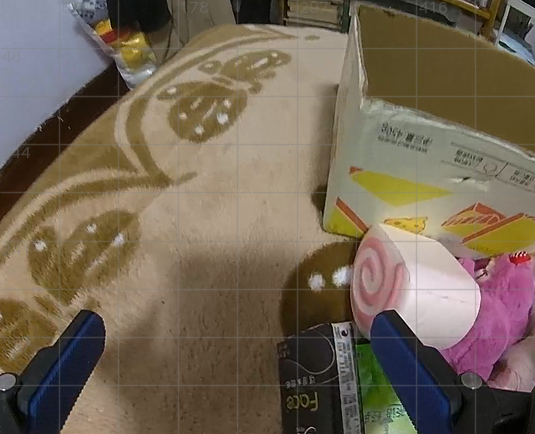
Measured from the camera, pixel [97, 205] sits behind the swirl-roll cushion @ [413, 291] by 0.118 m.
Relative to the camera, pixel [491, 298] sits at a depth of 0.160 m.
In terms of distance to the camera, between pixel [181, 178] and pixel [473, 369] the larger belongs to pixel [181, 178].
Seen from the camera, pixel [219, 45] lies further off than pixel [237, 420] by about 0.260 m.
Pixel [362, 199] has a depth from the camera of 0.178 m.
